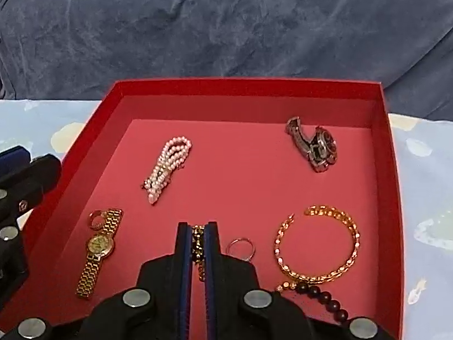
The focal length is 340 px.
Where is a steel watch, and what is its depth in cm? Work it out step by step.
Pixel: (316, 140)
Endpoints: (298, 151), (327, 130)
Size in pixels = √((327 - 298)² + (151 - 130)²) = 36 px
Actual size ≈ 2.8 cm
Depth = focal length · actual size / size in pixels = 340 · 2.8 / 36 = 26.4 cm
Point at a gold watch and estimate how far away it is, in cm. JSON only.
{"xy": [98, 252], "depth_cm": 23.8}
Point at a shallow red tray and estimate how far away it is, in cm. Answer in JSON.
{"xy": [390, 171], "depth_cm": 19.3}
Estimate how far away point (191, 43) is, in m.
0.79
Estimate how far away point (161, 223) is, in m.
0.25
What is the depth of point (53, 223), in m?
0.24
